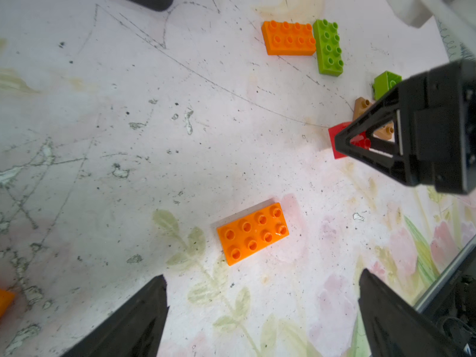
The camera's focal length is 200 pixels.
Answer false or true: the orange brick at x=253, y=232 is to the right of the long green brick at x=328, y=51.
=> false
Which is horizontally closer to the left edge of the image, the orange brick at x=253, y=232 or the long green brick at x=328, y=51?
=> the orange brick
